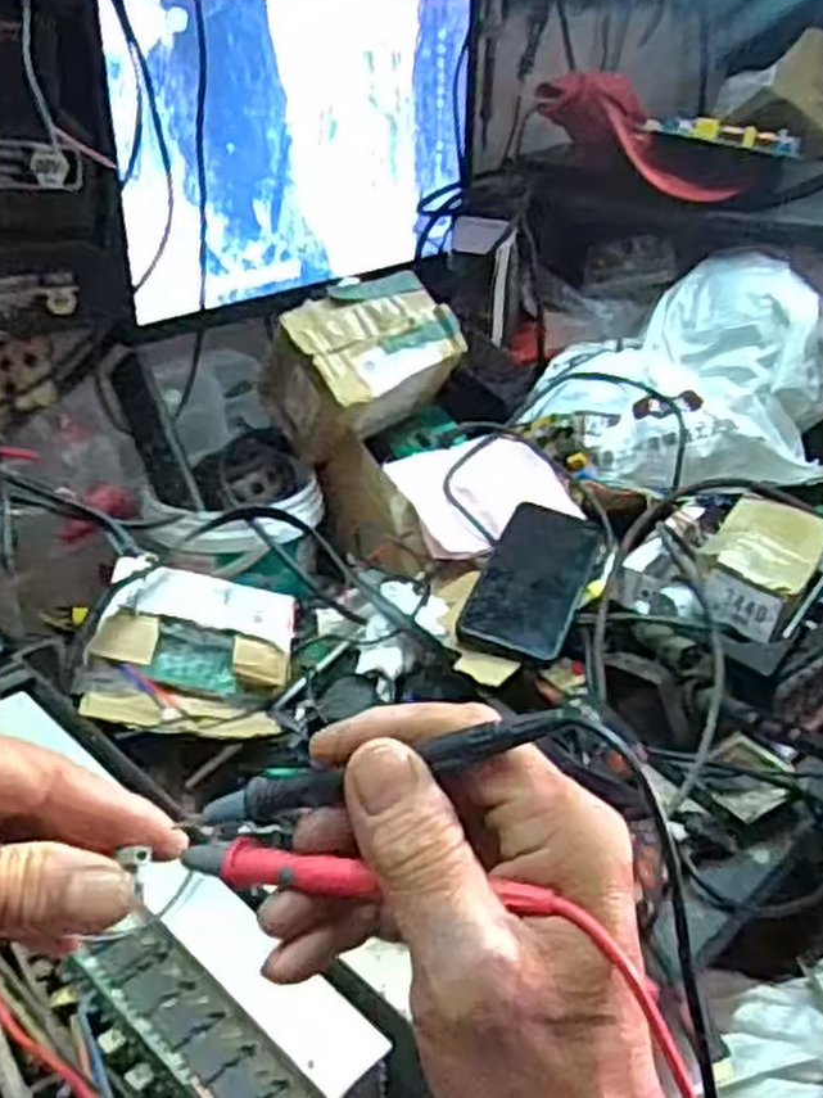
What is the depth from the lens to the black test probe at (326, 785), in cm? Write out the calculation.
Opposite edges: (191, 820), (564, 726)
True size across the line of sight ≈ 11.1 cm
Size in the image = √((564 − 191)² + (820 − 726)²) = 385 px
Focal length ≈ 1010 px
Distance from the camera = focal length × true size / size in the image = 1010 × 11.1 / 385 = 29.1 cm
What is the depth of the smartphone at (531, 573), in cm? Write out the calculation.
Opposite edges: (565, 513), (498, 653)
True size across the line of sight ≈ 12.0 cm
Size in the image = √((565 − 498)² + (653 − 513)²) = 155 px
Distance from the camera = focal length × true size / size in the image = 1010 × 12.0 / 155 = 78.2 cm
